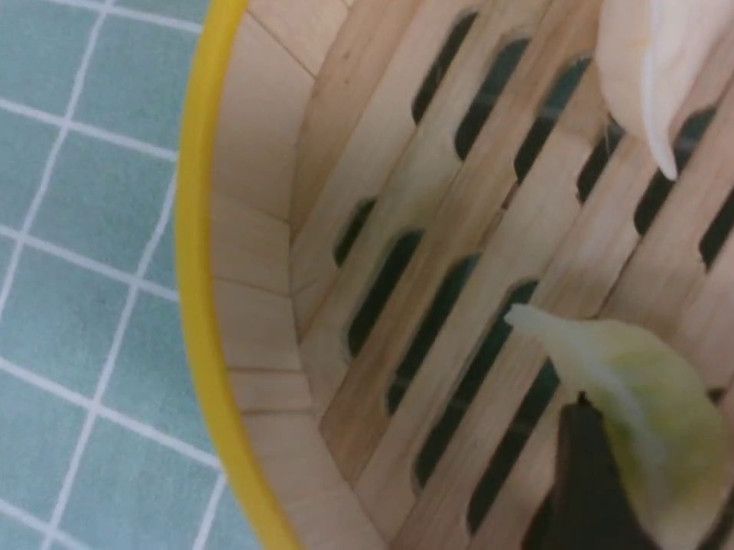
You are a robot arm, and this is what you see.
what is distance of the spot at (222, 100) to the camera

0.140m

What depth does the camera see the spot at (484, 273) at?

0.143m

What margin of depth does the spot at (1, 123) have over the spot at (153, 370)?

0.033m

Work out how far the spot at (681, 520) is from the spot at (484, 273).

0.060m

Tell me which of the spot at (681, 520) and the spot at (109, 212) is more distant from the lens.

The spot at (109, 212)

